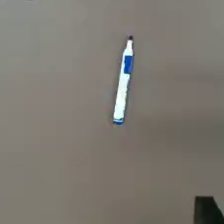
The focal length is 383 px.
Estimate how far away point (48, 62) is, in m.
0.595
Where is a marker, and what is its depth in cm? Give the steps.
Pixel: (123, 82)
Edges: (118, 124), (130, 37)
Span in pixels = √((130 − 118)² + (124 − 37)²) = 88 px
True span ≈ 13.8 cm
Depth = focal length × true span / span in pixels = 383 × 13.8 / 88 = 60.1 cm
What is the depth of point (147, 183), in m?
0.614
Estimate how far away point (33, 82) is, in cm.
59.8
